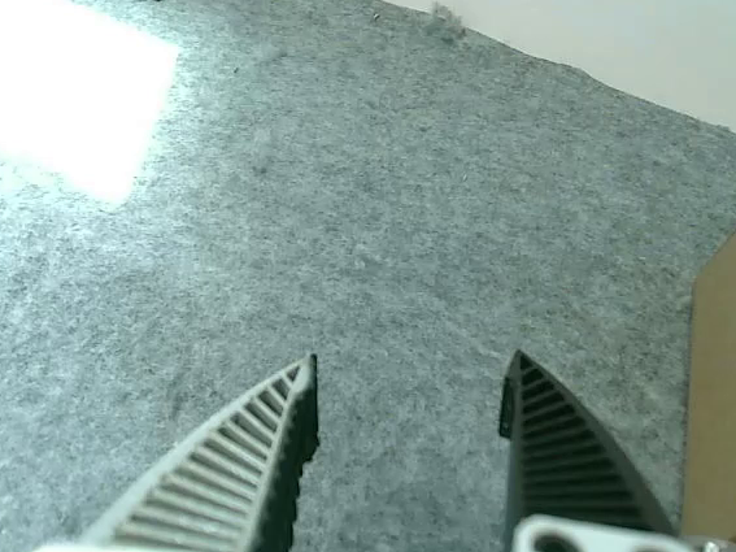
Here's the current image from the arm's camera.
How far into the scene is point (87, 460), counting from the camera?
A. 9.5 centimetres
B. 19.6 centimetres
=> B.
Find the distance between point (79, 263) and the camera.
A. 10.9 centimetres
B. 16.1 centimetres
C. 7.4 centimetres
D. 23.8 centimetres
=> D.
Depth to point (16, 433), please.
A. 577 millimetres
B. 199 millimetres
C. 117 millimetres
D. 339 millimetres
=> B.
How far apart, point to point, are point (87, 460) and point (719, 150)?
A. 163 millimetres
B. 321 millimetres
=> B.
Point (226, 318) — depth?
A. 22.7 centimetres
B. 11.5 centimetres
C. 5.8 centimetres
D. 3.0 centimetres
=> A.
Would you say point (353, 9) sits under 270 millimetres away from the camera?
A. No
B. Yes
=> A.
